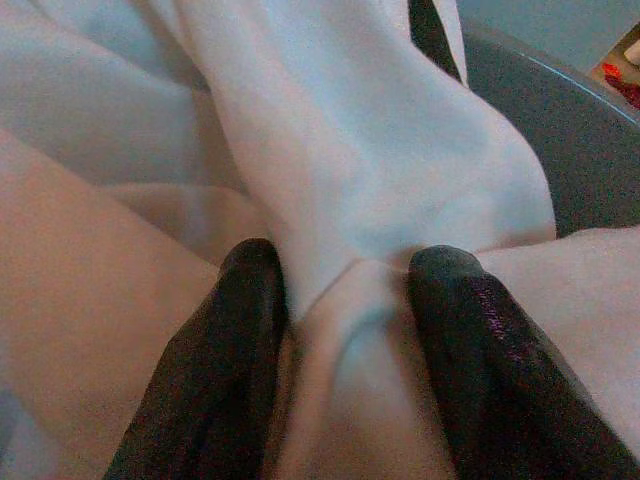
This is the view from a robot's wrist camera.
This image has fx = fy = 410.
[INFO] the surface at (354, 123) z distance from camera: 96 mm
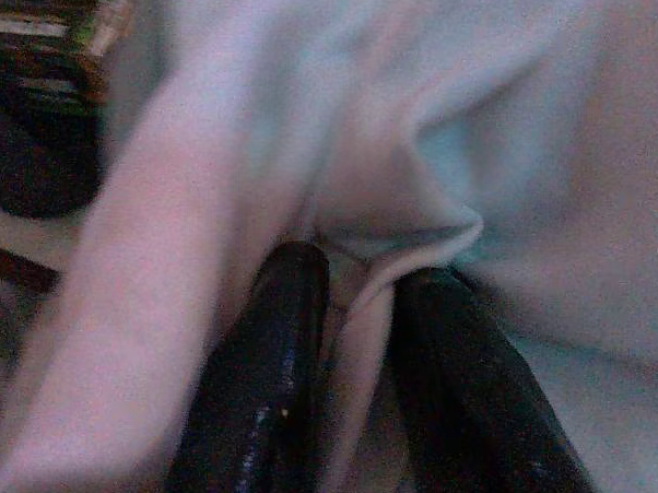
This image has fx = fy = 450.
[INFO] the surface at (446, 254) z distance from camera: 81 mm
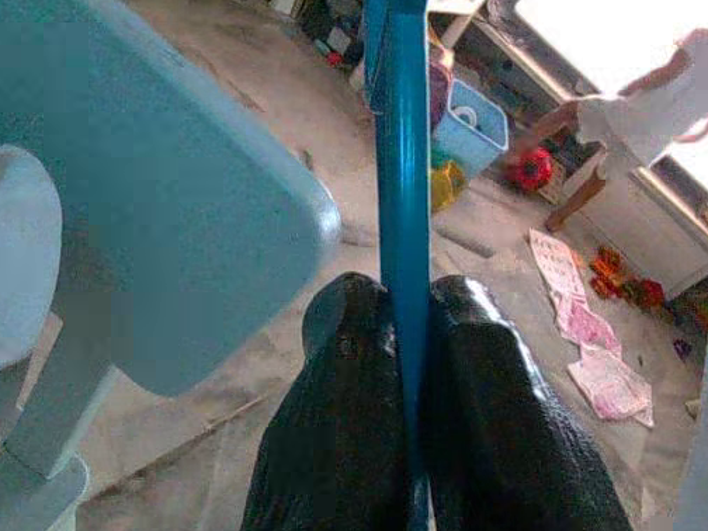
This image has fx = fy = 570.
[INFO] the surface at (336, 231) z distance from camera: 289 mm
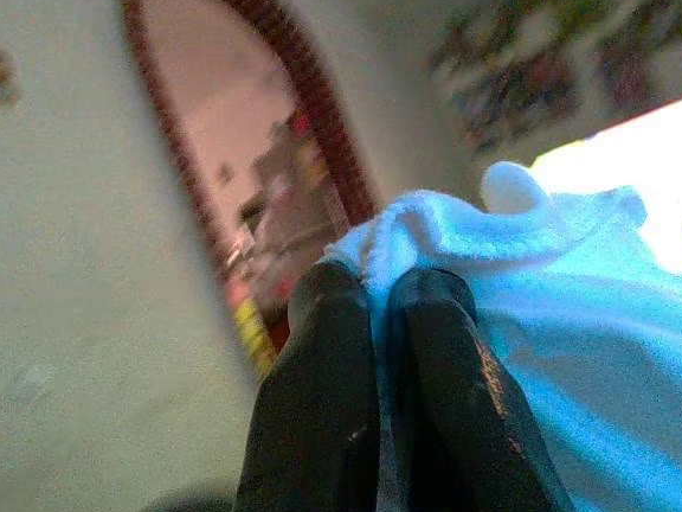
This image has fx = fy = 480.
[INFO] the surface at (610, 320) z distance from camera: 86 mm
